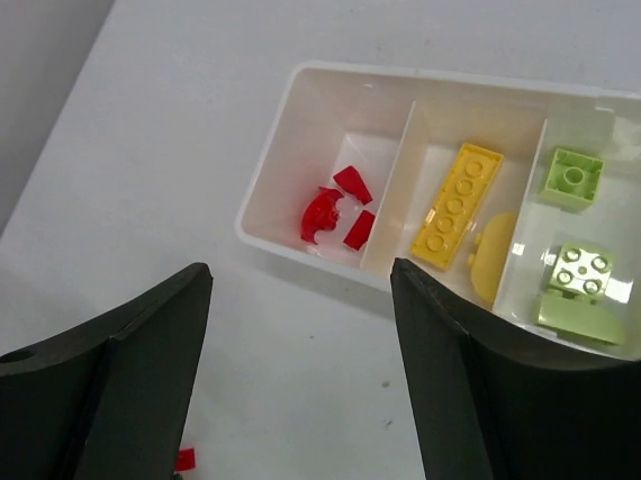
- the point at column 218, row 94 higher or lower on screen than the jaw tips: Higher.
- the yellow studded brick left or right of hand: Right.
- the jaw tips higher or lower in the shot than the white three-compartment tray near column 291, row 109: Lower.
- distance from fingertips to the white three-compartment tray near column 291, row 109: 20.5 cm.
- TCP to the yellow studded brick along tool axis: 13.7 cm.
